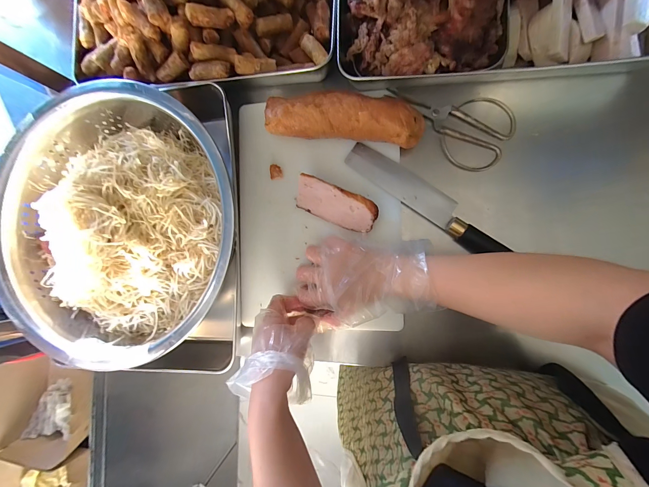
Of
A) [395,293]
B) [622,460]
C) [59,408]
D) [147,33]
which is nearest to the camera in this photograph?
[622,460]

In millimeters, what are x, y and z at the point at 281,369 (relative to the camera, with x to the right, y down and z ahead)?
(-48, 140, 320)

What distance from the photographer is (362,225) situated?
15.95 inches

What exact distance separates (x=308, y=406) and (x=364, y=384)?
0.879 metres

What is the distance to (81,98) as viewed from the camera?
360mm

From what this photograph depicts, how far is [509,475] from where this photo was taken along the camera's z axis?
0.183 metres

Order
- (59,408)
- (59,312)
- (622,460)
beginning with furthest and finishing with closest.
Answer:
(59,408) > (59,312) > (622,460)

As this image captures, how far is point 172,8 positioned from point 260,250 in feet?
1.126

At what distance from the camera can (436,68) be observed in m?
0.363

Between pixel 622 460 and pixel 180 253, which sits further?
pixel 180 253

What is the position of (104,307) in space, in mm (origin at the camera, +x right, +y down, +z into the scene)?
(-301, 88, 394)

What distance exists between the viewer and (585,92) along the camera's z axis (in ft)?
1.276

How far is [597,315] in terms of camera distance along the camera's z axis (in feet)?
0.740

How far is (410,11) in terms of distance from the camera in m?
0.328

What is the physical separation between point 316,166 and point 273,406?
32.0 cm

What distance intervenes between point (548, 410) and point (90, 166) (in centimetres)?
58.0

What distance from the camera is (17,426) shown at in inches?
19.56

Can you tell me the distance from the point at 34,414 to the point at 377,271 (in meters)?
0.644

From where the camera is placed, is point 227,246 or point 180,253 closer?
point 227,246

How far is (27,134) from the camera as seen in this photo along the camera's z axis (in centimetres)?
39.8

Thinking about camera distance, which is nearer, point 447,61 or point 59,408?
point 447,61

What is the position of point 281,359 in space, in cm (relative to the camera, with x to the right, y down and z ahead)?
(-4.8, 13.1, 32.4)

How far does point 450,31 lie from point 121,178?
442mm
